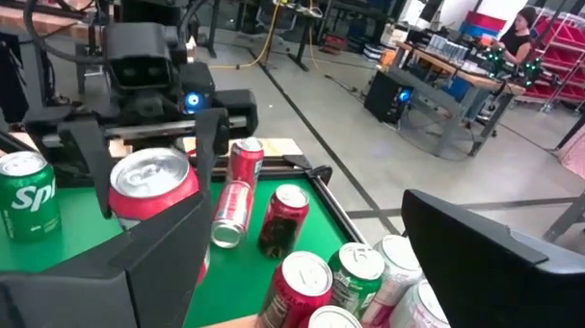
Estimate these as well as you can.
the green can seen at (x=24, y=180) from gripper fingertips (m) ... 0.449
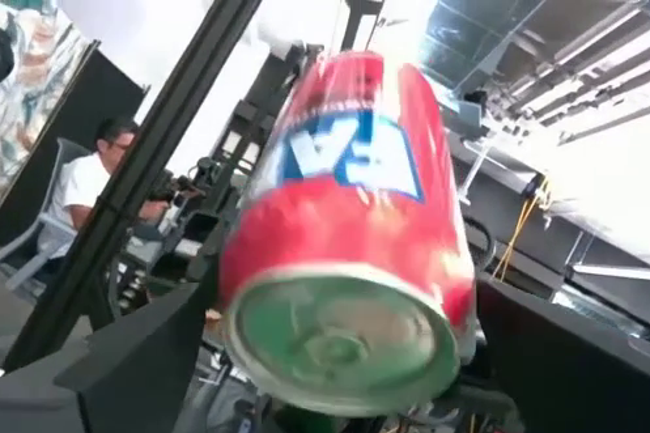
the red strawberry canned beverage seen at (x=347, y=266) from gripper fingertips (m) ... 0.025
